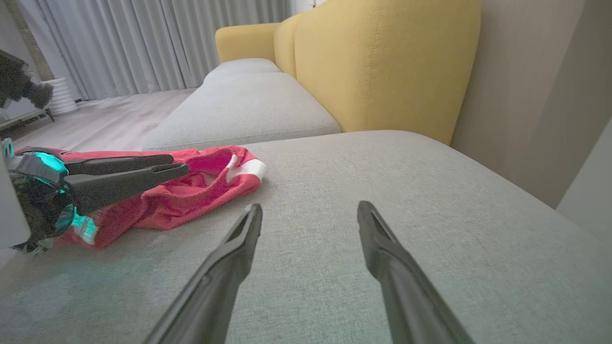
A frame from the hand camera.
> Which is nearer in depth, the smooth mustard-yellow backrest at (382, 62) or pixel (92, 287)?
pixel (92, 287)
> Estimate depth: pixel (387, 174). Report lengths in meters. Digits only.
0.327
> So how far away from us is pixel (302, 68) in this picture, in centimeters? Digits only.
126.8
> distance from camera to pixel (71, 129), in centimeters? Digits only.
197.7
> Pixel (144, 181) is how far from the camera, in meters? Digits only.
0.202
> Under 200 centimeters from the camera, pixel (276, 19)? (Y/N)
N
